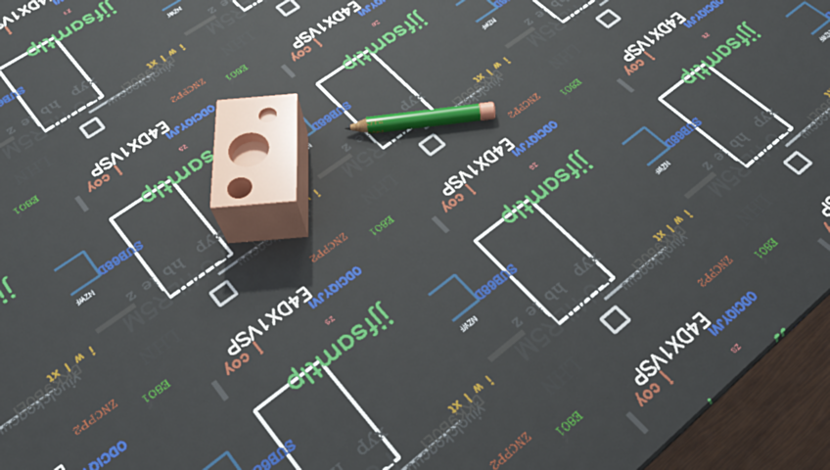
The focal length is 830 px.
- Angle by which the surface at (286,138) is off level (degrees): 0
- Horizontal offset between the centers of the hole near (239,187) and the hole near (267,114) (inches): 2.4
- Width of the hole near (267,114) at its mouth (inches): 0.5
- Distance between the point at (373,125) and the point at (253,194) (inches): 4.6
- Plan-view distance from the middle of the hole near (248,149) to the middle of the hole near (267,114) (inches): 1.2
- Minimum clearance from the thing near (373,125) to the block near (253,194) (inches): 1.2
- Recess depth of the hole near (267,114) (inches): 0.2
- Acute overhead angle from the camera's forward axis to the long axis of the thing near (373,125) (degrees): 89
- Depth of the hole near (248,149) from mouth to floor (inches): 0.4
